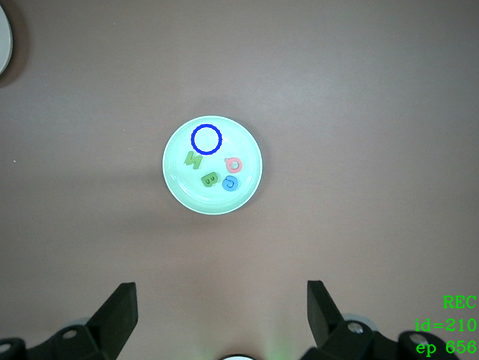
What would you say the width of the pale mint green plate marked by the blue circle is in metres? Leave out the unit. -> 0.198
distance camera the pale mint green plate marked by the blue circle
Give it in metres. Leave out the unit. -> 0.588
